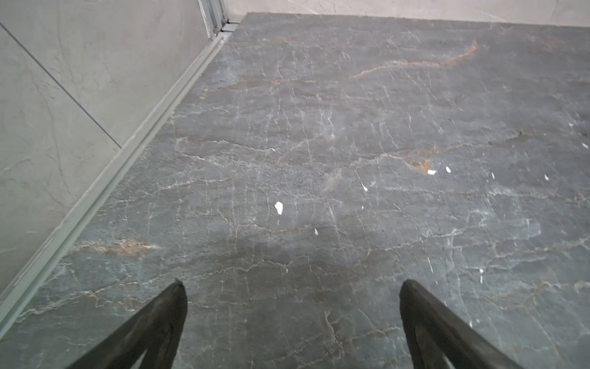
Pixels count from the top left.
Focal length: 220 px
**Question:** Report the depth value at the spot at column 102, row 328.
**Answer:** 5.4 in

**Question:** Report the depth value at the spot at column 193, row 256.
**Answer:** 6.2 in

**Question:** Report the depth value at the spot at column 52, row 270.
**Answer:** 6.2 in

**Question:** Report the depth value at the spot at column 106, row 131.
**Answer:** 10.1 in

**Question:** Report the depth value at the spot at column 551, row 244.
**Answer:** 5.9 in

